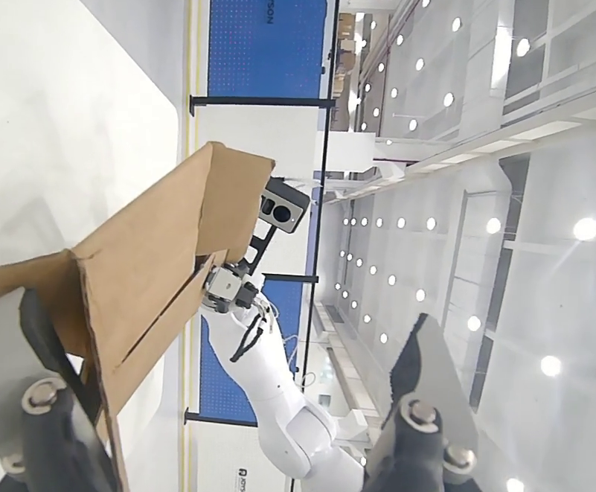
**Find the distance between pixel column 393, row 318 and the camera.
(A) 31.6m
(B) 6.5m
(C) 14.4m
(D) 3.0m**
(B)

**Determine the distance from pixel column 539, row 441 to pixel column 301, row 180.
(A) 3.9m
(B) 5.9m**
(A)

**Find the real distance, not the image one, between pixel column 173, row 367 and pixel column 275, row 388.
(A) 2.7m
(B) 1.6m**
(A)

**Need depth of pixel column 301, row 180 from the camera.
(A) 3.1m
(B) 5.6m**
(A)

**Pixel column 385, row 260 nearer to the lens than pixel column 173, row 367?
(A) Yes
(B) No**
(B)

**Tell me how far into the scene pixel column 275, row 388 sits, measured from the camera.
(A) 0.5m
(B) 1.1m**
(A)

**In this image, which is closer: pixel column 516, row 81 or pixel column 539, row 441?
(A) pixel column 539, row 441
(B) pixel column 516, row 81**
(A)

